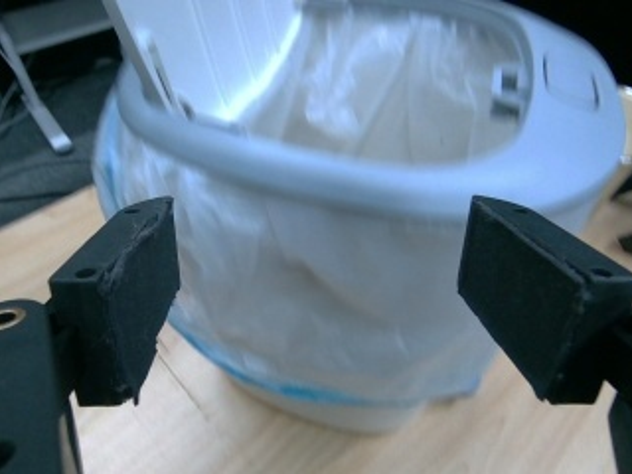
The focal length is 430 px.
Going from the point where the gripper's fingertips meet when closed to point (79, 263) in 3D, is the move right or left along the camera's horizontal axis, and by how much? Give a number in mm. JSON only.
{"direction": "left", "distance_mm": 44}

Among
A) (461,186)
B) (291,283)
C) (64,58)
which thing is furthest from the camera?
(64,58)

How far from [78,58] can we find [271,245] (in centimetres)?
236.6

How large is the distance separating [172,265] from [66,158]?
179.6 centimetres

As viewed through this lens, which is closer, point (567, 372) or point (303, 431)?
point (567, 372)

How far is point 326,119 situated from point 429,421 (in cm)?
23.8

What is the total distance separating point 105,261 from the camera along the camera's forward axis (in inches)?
2.84

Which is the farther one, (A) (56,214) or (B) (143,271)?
(A) (56,214)

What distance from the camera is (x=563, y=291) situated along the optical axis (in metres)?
0.075

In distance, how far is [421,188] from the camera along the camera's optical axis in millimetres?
136

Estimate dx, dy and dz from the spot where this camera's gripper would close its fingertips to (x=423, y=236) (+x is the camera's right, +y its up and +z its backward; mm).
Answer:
(32, 2, -30)

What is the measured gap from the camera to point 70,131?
1733 millimetres

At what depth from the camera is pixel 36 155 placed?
5.285 feet

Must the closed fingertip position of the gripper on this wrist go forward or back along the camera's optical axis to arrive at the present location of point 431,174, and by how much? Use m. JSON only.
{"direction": "forward", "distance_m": 0.027}

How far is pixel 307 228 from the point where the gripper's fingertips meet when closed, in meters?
0.037

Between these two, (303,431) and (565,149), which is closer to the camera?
(565,149)

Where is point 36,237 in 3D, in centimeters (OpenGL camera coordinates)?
(-29.8, -0.1, -43.7)

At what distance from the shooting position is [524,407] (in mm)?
343

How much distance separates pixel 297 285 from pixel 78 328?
0.333 ft

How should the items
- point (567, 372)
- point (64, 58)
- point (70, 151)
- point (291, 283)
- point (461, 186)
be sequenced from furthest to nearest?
point (64, 58) → point (70, 151) → point (291, 283) → point (461, 186) → point (567, 372)

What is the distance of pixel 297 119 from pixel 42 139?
1.807 m

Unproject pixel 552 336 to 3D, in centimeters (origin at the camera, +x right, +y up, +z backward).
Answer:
(4.2, -1.8, -7.8)

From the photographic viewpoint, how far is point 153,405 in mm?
328

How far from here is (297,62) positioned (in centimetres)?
26.6

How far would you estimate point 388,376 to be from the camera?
0.195m

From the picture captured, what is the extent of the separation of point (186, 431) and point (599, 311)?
313mm

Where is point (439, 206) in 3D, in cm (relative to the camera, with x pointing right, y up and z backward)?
(3.8, 1.0, -13.6)
